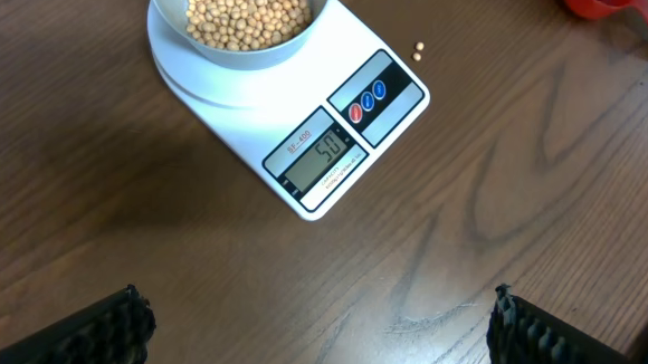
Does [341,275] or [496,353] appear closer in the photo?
[496,353]

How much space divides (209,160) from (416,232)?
7.02 inches

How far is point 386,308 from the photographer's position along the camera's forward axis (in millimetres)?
283

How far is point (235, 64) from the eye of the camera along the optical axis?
0.805 feet

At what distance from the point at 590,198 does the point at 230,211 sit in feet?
1.024

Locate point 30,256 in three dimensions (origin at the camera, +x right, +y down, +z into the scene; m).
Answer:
(-0.218, 0.055, 0.266)

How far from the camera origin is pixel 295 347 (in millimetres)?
271

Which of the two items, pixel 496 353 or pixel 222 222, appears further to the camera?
pixel 222 222

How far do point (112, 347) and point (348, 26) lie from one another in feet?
0.935

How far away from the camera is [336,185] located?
283 mm

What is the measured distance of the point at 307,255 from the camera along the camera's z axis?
0.286 meters

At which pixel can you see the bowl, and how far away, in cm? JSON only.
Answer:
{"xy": [232, 55], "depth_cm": 22.4}

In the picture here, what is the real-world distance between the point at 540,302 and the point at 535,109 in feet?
0.556

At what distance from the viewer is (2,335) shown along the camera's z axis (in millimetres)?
254

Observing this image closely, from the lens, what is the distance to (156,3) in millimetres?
221

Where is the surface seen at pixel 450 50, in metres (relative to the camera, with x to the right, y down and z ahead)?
(0.117, -0.121, 0.335)

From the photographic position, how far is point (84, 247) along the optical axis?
27.0cm

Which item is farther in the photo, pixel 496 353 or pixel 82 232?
pixel 82 232
